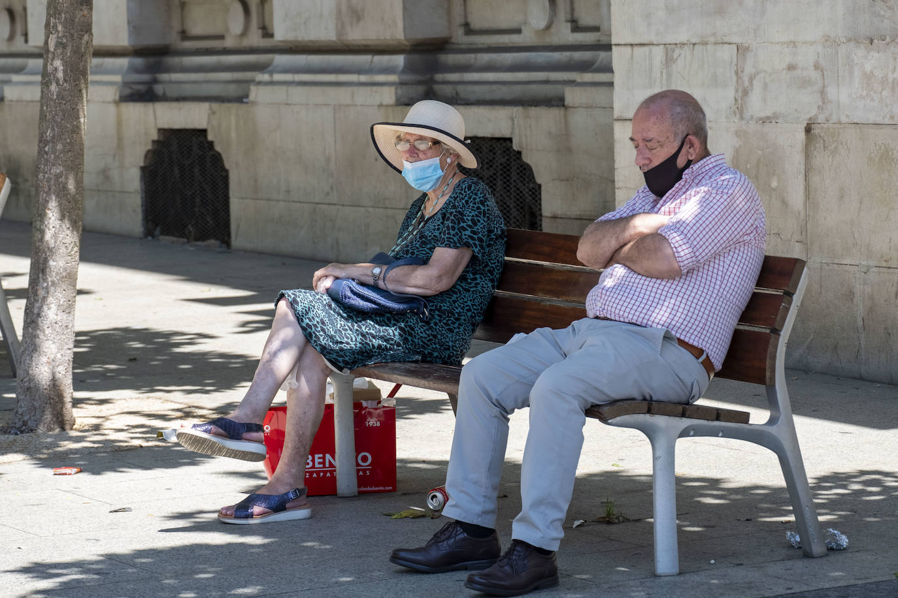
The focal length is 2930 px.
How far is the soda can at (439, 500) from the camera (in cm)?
1014.1
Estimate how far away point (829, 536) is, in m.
9.15
